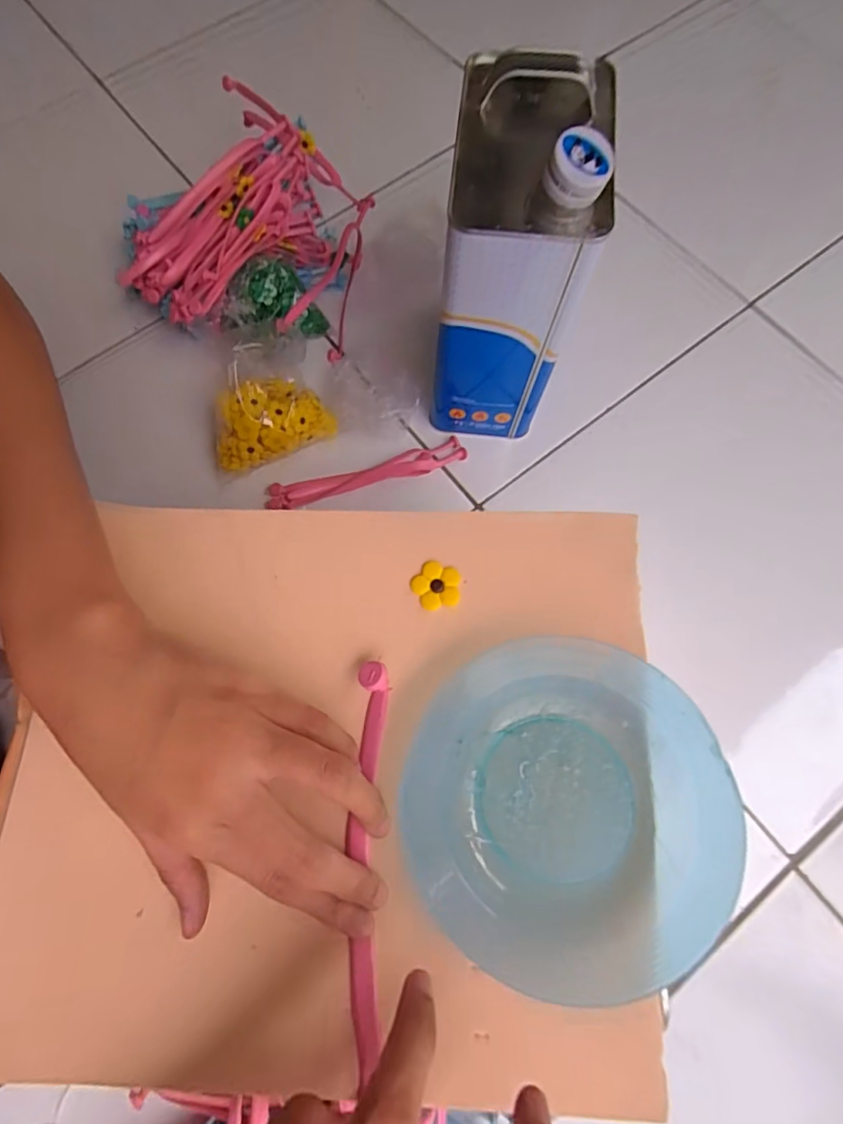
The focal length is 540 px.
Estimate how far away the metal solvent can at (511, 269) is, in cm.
46.7
